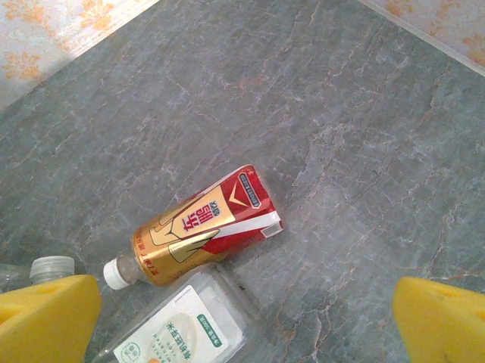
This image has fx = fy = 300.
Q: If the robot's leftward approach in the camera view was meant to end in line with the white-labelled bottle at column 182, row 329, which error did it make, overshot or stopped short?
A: stopped short
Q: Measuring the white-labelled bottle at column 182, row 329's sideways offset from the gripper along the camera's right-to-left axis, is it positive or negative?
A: positive
